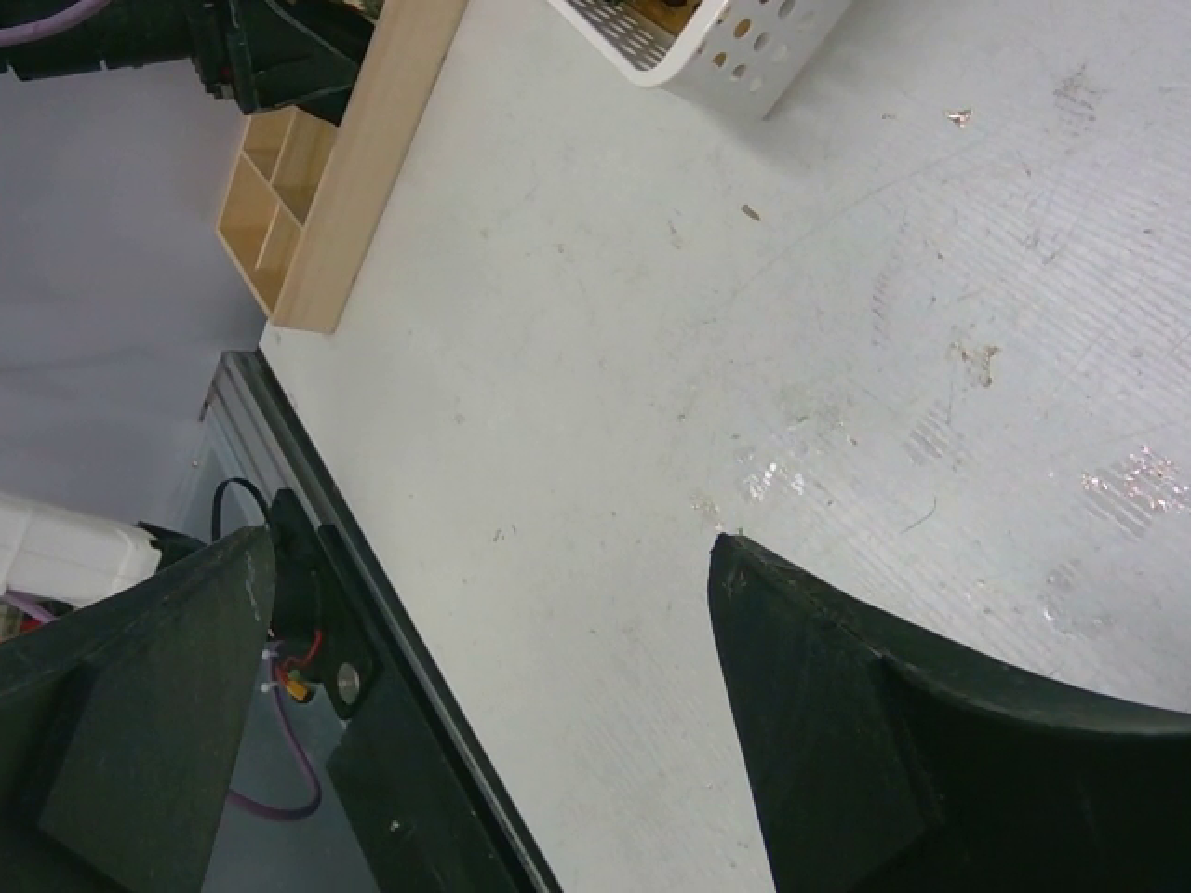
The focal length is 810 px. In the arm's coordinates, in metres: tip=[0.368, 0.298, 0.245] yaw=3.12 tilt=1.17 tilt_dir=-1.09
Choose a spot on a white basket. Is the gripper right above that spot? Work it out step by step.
White basket: at (728, 64)
Where the gripper would land: (958, 523)
Offset right in the picture ~ -0.063 m
Offset up in the picture ~ 0.188 m
Picture right, in the arm's axes = (cos(yaw), sin(yaw)) = (cos(3.12), sin(3.12)) = (-1.000, 0.022)
Picture up, in the arm's axes = (-sin(yaw), cos(yaw)) = (-0.022, -1.000)
Move = offset right * picture right + offset up * picture up = -0.063 * (-1.000, 0.022) + 0.188 * (-0.022, -1.000) = (0.059, -0.189) m
Goal = tip + move = (0.368, 0.298) + (0.059, -0.189) = (0.427, 0.109) m
Length of the move = sqrt(0.059**2 + (-0.189)**2) = 0.198 m
Lined up (within 0.02 m)? 0.198 >= 0.02, so no
